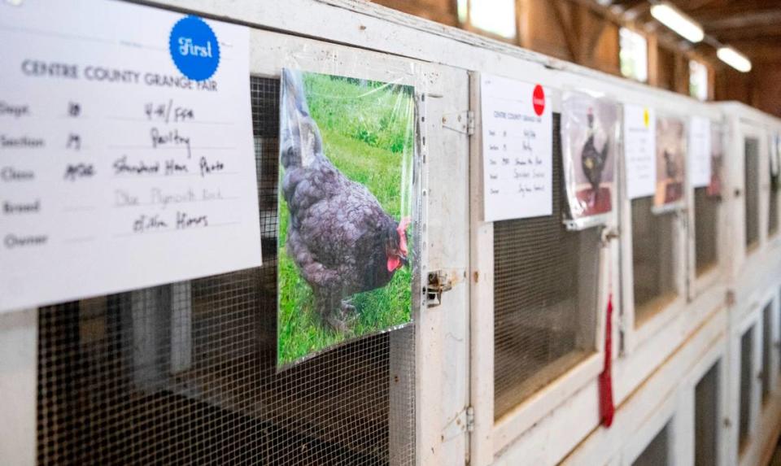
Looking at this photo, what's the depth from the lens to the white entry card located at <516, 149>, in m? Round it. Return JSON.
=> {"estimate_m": 1.13}
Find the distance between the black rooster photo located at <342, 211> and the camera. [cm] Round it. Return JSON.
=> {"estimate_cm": 87}
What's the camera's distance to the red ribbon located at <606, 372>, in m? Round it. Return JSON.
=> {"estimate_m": 1.41}
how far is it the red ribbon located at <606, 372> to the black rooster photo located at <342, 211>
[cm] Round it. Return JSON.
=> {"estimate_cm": 76}
